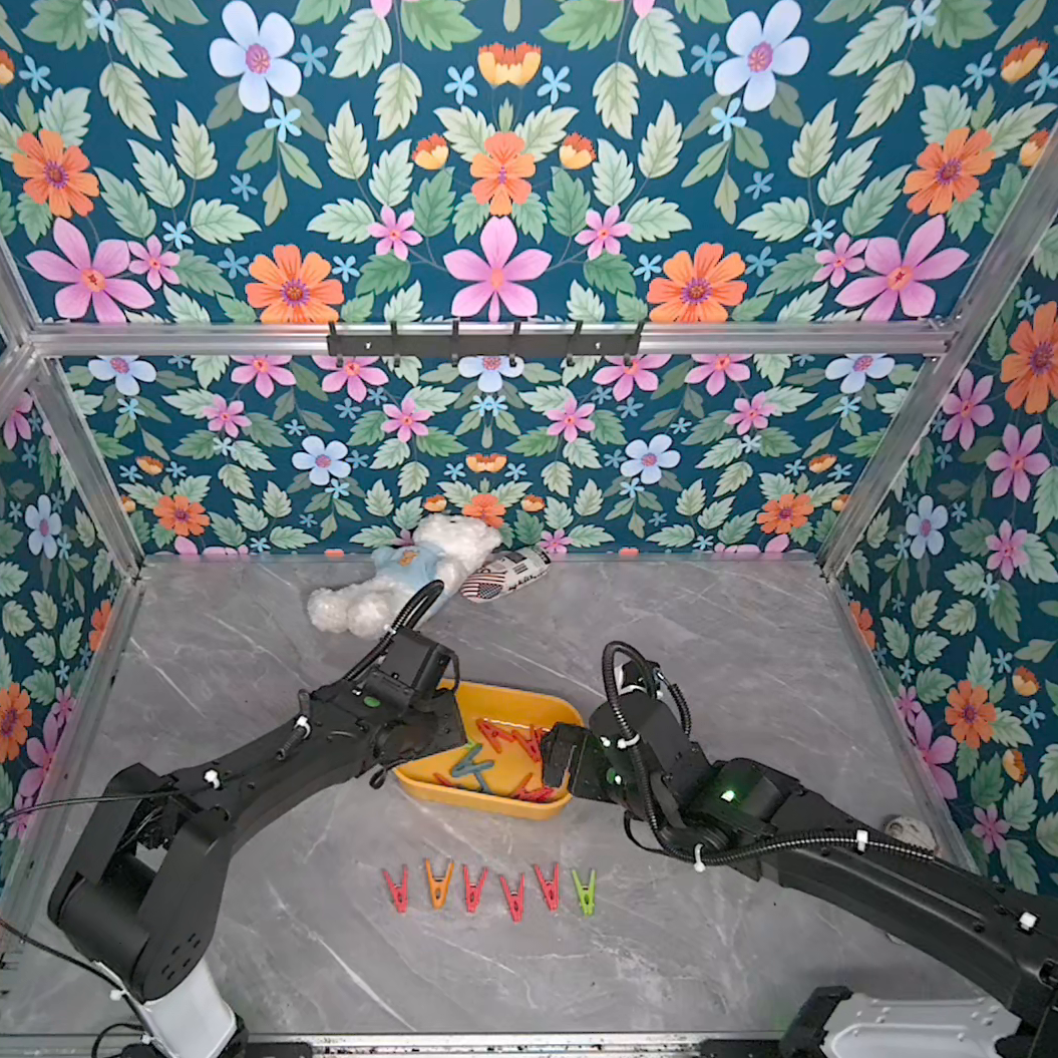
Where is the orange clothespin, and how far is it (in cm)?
(438, 888), 87.2 cm
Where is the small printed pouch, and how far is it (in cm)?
(509, 568), 116.4 cm
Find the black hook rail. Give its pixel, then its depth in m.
(395, 346), 0.950 m
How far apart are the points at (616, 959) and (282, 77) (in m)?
1.003
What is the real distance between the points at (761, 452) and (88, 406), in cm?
99.0
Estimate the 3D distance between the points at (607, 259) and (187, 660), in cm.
79.7
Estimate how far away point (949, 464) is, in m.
0.997
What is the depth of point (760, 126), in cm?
77.5
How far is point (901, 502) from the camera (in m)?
1.093
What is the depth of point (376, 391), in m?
1.029
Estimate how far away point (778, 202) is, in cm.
83.6
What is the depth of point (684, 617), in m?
1.158
